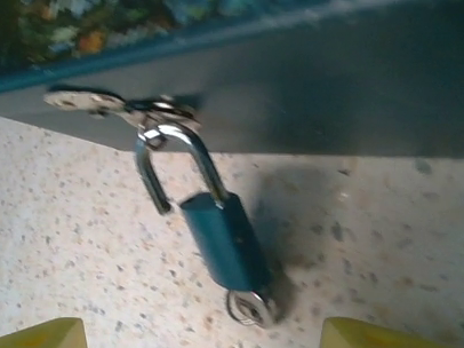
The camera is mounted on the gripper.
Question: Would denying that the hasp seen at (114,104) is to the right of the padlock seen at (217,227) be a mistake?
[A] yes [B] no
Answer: B

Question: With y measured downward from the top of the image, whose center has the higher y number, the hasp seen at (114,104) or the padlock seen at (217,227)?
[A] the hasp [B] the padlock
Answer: B

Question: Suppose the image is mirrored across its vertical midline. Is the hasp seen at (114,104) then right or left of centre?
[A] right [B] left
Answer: A

